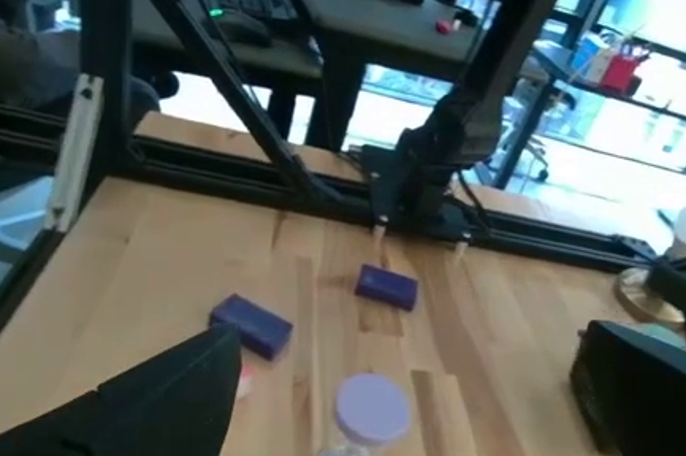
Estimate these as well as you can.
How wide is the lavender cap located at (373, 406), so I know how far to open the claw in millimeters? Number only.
43

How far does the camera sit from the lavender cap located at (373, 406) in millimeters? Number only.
287

